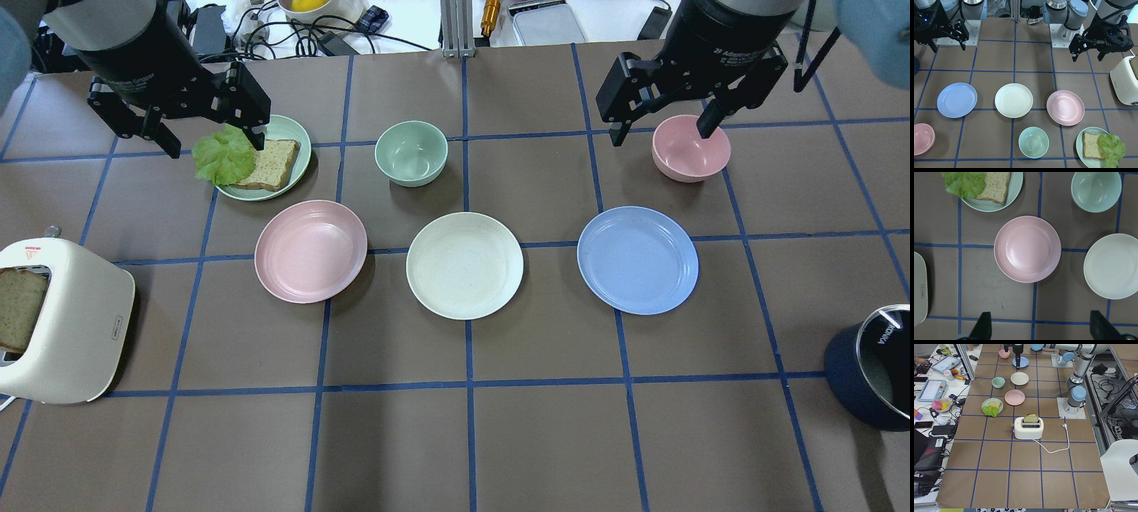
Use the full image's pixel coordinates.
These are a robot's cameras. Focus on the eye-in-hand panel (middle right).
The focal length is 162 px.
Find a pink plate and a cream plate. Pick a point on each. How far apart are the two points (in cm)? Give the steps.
Pink plate: pixel (1027, 249), depth ≈ 50.3 cm
Cream plate: pixel (1111, 265), depth ≈ 50.4 cm
Offset in the image plane ≈ 26.8 cm
Depth offset = 50.4 - 50.3 = 0.1 cm
Total distance = √(offset in the image plane² + depth offset²) = √(26.8² + 0.1²) = 26.8 cm
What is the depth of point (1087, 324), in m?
0.53
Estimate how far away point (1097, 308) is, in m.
0.53
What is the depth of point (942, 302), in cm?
52.3
